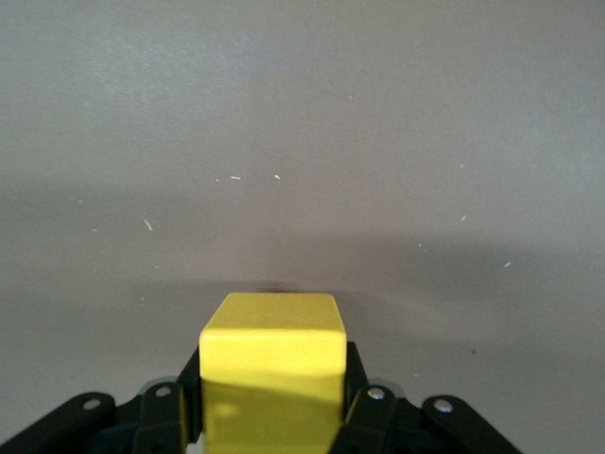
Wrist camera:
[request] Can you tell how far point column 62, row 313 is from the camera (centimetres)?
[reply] 20.5cm
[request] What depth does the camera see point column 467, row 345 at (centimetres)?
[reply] 20.1cm
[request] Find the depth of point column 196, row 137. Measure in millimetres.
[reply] 186mm
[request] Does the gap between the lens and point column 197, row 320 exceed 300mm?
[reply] no
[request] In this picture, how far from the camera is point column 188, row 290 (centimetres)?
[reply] 20.0cm
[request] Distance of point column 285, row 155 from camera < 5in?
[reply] no
